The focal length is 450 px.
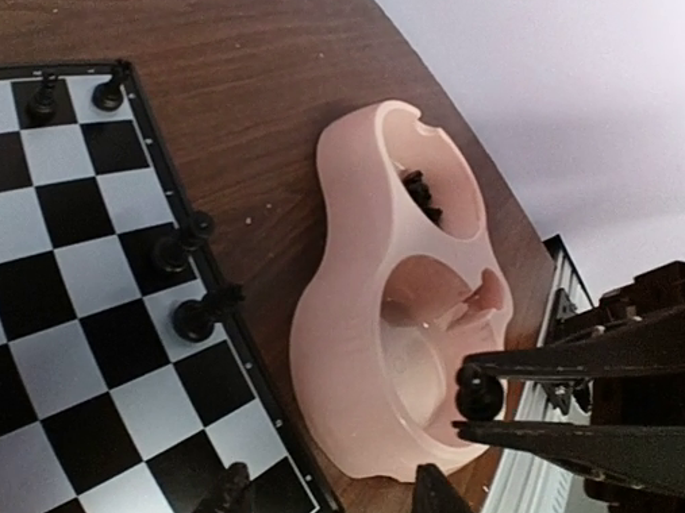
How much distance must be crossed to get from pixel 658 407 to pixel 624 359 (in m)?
0.036

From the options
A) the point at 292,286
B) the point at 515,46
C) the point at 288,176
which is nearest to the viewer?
the point at 292,286

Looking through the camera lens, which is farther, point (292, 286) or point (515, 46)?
point (515, 46)

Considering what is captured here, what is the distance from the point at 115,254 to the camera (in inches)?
7.26

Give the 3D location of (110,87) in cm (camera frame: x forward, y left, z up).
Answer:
(20.0, 11.8, 8.6)

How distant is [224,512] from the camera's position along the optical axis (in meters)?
0.070

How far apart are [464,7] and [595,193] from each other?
343 mm

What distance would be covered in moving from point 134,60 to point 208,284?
162mm

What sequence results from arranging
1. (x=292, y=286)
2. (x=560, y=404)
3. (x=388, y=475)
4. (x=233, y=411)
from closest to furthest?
(x=233, y=411) < (x=388, y=475) < (x=292, y=286) < (x=560, y=404)

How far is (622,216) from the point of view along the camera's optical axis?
0.606 m

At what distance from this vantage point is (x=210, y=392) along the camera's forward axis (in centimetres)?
19.0

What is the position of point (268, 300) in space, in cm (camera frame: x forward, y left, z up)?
(25.5, 4.2, -2.5)

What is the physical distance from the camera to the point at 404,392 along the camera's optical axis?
11.28 inches

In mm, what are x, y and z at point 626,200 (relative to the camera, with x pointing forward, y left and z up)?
(594, -429, 83)

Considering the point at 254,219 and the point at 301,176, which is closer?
the point at 254,219

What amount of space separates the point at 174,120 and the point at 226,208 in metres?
0.066

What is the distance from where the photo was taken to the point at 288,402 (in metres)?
0.235

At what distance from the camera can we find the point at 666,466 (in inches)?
3.92

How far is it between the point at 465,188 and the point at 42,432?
0.366 m

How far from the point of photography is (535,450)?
11.3 centimetres

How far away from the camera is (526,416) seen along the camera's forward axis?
400 mm

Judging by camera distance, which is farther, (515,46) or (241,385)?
(515,46)

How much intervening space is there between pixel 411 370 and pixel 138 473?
19.3cm
